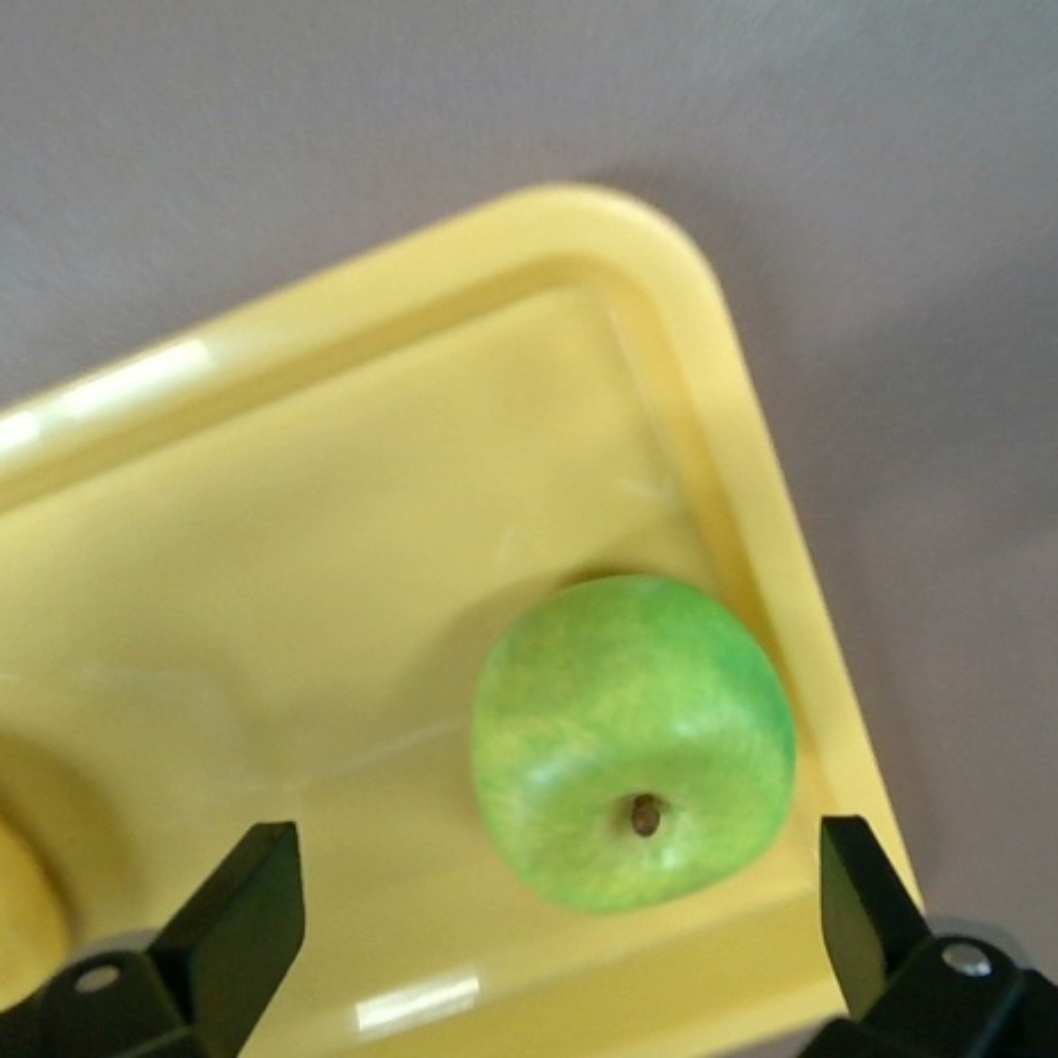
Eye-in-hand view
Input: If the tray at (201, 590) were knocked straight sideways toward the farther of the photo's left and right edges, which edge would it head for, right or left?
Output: right
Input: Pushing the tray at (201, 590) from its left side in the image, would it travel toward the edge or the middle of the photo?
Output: the middle
